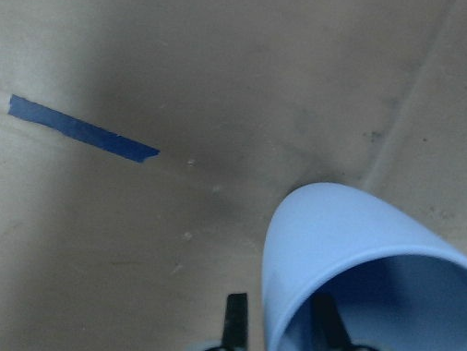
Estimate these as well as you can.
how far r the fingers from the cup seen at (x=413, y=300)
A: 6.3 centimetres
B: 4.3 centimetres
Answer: A: 6.3 centimetres
